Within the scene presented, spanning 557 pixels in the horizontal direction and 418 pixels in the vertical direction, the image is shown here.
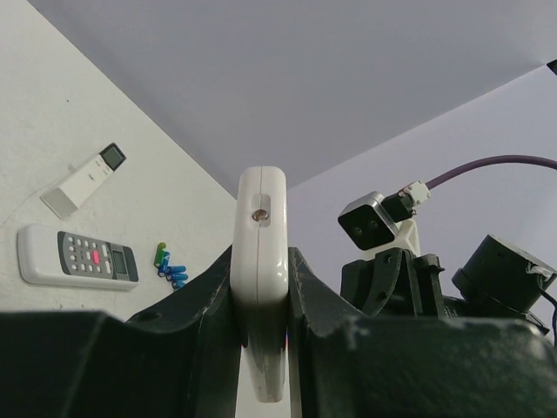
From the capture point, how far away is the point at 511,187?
2.691ft

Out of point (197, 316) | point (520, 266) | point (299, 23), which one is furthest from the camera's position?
point (299, 23)

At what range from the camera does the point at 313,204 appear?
1017 mm

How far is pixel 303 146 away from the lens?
91.8 cm

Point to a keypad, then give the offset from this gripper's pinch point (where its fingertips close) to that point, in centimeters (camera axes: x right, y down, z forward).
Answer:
[77,257], offset (-18.6, 2.5, 17.5)

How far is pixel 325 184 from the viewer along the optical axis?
103.0 cm

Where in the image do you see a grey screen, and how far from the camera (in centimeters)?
(113,156), 44.7 centimeters

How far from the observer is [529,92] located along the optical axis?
89.5 cm

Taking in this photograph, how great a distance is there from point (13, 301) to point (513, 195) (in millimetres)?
954

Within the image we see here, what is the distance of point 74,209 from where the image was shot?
34.6 centimetres

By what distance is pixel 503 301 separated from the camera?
27.2cm

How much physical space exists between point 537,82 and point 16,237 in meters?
1.161

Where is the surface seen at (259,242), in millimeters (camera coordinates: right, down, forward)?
(-5, 8, 98)

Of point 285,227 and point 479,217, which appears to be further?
point 479,217

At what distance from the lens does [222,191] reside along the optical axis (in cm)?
90.3

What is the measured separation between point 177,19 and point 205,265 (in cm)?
42.4

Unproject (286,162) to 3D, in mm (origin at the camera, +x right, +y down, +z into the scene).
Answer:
(28, -141, 957)

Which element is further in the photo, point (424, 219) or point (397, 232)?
point (424, 219)

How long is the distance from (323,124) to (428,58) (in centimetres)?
28.0
